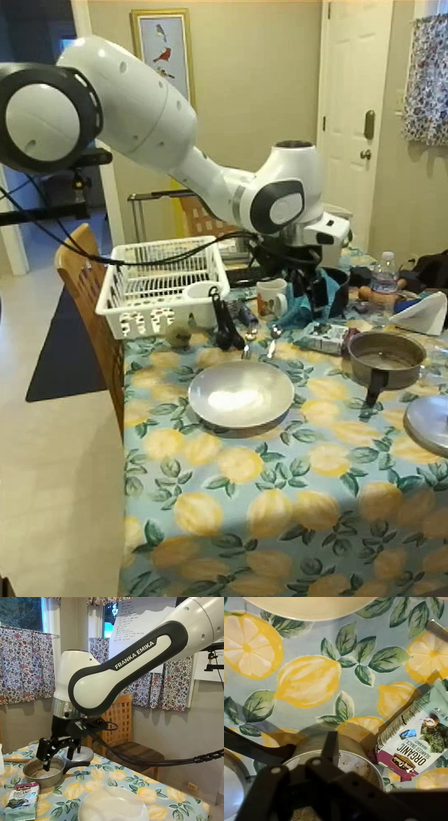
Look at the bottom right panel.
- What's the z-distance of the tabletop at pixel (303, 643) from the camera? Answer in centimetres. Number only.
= 27.7
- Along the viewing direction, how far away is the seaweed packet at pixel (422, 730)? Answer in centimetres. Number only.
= 29.6
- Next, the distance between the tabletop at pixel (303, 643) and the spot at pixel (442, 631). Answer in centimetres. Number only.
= 17.1
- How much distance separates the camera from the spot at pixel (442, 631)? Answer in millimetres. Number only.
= 272
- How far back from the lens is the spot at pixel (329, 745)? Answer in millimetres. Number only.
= 134
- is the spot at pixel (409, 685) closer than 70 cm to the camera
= Yes
